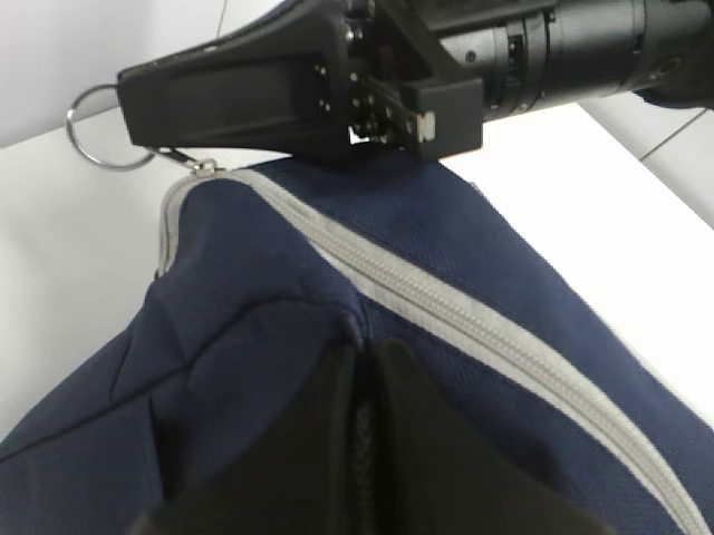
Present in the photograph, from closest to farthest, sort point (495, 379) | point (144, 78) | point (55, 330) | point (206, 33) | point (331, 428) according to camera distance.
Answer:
point (331, 428)
point (495, 379)
point (144, 78)
point (55, 330)
point (206, 33)

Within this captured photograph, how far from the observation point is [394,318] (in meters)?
0.121

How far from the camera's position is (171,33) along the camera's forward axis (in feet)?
1.503

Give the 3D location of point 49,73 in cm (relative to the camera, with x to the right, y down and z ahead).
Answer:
(-22.4, -12.8, 40.4)

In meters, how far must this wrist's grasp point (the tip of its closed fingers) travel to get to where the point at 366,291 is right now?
0.022

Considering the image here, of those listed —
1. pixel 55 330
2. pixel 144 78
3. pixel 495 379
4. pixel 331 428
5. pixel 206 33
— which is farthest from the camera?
pixel 206 33

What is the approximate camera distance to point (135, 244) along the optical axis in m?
0.367

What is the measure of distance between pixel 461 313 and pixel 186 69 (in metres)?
0.105

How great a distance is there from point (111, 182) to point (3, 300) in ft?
0.351

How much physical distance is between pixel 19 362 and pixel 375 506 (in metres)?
0.281

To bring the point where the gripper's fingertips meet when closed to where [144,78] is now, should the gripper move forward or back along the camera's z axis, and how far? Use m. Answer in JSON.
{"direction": "forward", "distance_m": 0.039}

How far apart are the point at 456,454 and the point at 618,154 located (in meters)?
0.644

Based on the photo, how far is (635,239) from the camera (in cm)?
55.8

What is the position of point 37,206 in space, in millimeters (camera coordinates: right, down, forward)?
(-206, -27, 357)

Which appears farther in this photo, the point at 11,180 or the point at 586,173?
the point at 586,173

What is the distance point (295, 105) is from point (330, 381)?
0.319ft

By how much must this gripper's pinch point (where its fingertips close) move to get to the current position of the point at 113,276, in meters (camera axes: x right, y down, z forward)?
(-0.157, -0.014, 0.229)

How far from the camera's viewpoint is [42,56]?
39.8cm

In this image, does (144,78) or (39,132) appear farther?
(39,132)

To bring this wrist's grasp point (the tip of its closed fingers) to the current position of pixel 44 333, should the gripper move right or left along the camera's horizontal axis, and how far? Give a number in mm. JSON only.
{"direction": "left", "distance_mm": 181}

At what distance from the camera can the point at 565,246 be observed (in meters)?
0.515

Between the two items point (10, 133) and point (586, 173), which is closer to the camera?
point (10, 133)

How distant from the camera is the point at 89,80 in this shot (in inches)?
16.80

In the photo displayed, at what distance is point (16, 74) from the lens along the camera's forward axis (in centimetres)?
38.8

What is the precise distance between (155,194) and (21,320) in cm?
12.1

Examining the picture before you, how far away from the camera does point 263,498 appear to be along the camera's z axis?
0.200ft

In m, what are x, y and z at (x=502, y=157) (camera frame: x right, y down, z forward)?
(0.146, -0.092, 0.554)
